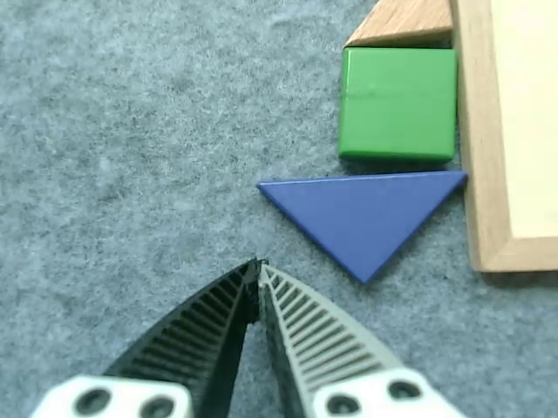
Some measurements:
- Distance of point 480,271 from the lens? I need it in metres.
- 0.12 meters
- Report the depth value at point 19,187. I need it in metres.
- 0.13 meters
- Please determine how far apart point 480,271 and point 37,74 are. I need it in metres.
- 0.16 meters
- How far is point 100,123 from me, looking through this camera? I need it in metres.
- 0.13 meters
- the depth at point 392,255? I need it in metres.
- 0.12 meters
